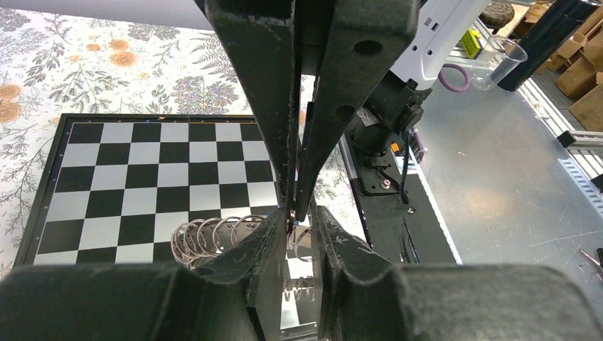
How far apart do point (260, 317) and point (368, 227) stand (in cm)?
36.6

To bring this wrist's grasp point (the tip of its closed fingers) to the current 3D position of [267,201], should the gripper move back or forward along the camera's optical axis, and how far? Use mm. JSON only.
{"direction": "forward", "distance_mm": 240}

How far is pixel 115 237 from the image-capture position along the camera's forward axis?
0.323 metres

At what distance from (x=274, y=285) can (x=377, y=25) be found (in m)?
0.087

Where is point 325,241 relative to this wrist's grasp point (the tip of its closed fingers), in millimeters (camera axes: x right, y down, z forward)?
(9, 3, -53)

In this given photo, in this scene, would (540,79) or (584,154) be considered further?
(540,79)

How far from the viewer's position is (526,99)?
2.362ft

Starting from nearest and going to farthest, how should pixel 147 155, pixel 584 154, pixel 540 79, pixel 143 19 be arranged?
pixel 147 155 → pixel 143 19 → pixel 584 154 → pixel 540 79

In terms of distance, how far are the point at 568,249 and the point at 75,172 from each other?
71.2cm

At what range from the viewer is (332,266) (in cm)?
7.5

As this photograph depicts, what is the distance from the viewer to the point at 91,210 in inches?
13.15

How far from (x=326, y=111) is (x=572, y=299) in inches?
3.44

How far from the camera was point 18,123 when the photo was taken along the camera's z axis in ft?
1.305

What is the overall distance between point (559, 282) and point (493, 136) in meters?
0.679

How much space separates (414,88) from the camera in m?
0.370

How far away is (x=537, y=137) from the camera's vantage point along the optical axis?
2.093ft

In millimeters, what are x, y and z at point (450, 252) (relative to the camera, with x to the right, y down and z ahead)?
(207, 111, 426)

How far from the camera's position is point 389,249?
41.1cm

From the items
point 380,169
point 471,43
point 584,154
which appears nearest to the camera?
point 380,169

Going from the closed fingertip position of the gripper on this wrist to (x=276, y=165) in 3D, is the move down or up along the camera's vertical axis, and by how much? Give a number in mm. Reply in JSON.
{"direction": "up", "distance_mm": 22}

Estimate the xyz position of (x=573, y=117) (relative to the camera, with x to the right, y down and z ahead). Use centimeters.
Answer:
(211.0, -43.9, 235.7)

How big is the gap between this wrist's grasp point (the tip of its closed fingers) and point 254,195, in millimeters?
248

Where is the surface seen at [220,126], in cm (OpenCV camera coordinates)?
(-12.0, -6.8, 44.3)

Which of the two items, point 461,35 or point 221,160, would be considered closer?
point 461,35

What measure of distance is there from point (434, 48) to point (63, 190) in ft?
1.476

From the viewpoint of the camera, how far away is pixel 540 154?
60.7cm

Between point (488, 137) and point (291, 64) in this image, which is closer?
point (291, 64)
